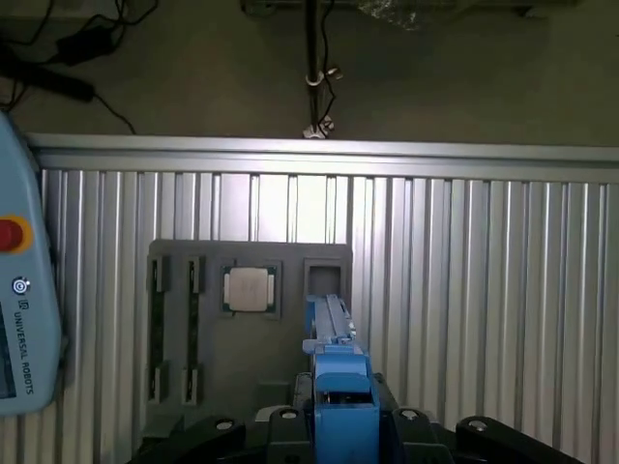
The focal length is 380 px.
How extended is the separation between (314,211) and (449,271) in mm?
151

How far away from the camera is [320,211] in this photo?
39.0 cm

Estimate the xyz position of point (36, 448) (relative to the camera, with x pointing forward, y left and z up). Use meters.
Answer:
(0.390, 0.282, -0.219)

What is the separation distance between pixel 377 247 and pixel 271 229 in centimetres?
11.0

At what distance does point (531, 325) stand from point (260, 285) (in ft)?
0.915

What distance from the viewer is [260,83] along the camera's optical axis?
1.224 metres

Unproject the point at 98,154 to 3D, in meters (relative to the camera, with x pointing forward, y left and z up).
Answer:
(0.396, 0.221, 0.086)

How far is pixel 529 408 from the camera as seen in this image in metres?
0.386

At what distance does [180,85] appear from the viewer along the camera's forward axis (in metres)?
1.229

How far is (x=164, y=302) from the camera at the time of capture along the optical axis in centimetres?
38.5

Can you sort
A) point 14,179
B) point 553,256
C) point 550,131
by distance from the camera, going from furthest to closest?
point 550,131, point 553,256, point 14,179

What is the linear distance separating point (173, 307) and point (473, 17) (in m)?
1.311

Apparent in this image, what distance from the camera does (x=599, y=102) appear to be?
119.4cm

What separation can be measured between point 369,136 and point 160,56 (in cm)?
73.3

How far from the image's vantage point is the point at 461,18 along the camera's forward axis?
1.206 m

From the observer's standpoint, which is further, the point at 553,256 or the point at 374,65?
the point at 374,65

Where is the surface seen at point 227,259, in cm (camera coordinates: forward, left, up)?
(38.1, 8.1, -2.3)

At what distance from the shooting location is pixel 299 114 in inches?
47.93

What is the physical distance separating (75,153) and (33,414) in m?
0.277

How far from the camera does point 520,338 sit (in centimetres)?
39.1

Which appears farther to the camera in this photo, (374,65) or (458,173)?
(374,65)

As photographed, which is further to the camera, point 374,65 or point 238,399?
point 374,65

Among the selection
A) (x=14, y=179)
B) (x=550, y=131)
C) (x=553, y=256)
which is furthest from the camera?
(x=550, y=131)
